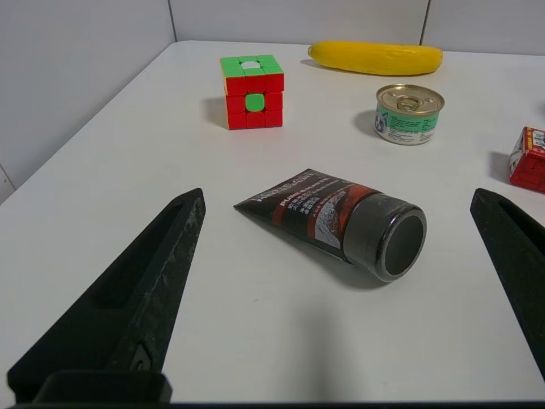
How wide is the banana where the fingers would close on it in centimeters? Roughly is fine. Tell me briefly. Best guess: 4 centimetres.
